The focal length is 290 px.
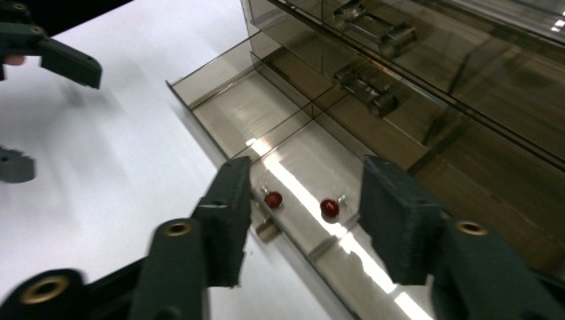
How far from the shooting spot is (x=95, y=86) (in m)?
0.23

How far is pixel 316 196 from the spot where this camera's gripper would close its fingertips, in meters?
0.06

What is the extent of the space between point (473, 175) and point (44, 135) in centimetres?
29.6

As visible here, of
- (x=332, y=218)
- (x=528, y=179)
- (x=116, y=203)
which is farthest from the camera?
(x=116, y=203)

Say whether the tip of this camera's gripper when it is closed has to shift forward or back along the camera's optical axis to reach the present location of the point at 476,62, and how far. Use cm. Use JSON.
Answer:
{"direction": "back", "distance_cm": 1.8}

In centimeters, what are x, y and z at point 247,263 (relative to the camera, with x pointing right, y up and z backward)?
(-1.9, -5.6, -15.7)

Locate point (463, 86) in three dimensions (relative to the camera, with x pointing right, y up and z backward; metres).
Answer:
(0.064, 0.026, -0.102)

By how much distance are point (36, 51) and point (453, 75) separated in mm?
262

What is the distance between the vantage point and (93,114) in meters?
0.24

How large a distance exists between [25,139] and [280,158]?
212 millimetres

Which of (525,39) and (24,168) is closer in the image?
(525,39)

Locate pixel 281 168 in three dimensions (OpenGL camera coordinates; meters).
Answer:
(0.000, -0.006, -0.185)

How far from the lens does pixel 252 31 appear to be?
0.21 meters

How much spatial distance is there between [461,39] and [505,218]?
9.7cm

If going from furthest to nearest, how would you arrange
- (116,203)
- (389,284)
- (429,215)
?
(116,203) → (389,284) → (429,215)

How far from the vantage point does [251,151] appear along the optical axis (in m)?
0.20

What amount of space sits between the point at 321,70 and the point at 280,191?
7.5cm

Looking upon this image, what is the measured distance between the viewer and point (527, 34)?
80mm

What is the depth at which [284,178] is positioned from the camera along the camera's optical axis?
18.1 centimetres

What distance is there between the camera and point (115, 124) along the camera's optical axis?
0.753 ft

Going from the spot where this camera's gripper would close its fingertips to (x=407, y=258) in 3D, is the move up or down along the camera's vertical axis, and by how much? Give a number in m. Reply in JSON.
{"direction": "down", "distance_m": 0.017}

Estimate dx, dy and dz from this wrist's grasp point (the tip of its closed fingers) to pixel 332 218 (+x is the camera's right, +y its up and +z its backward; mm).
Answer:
(19, -26, -50)

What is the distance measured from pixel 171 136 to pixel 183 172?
3.6cm

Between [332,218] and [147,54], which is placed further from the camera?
[147,54]

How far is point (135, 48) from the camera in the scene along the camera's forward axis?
11.21 inches

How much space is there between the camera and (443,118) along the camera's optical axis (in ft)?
0.38

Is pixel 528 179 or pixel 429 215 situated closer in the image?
pixel 429 215
